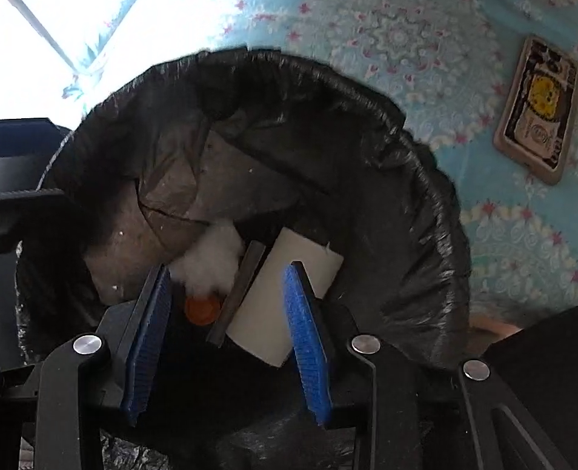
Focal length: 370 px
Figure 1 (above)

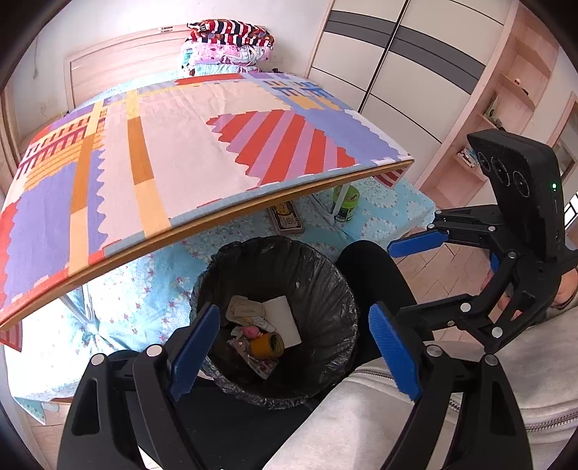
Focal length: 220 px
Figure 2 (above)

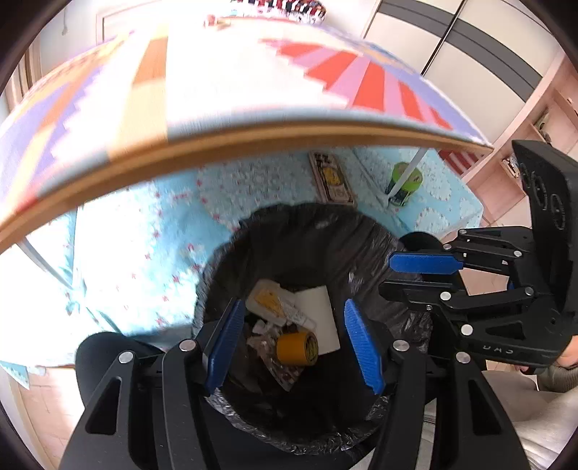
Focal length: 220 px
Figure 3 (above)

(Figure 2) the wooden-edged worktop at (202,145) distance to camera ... 250 millimetres.
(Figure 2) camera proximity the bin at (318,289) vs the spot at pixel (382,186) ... The bin at (318,289).
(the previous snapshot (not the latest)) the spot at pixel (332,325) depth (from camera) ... 349 millimetres.
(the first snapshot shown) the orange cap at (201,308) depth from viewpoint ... 298 millimetres.
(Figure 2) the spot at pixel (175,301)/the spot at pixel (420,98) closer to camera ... The spot at pixel (175,301).
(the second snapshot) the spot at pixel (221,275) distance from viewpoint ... 301 millimetres.
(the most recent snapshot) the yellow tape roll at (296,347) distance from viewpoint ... 259 millimetres.
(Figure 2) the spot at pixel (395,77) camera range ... 1281 millimetres.
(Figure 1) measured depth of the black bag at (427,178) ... 134 millimetres.
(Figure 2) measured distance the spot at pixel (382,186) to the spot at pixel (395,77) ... 1369 millimetres.
